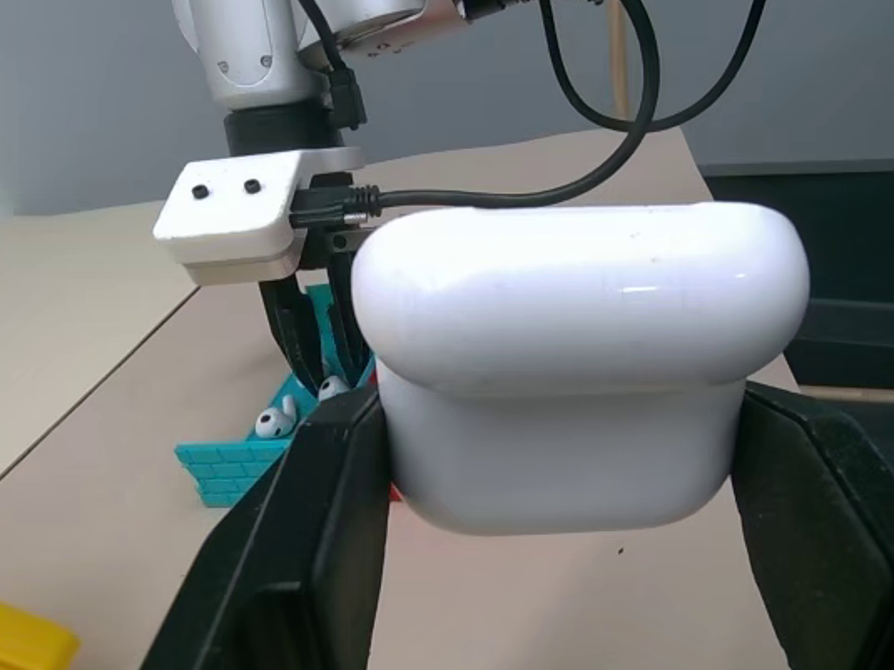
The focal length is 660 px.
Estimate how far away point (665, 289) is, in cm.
6.9
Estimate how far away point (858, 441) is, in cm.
7.2
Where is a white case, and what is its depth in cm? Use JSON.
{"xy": [567, 351], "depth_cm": 7.1}
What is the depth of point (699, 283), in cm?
6.9
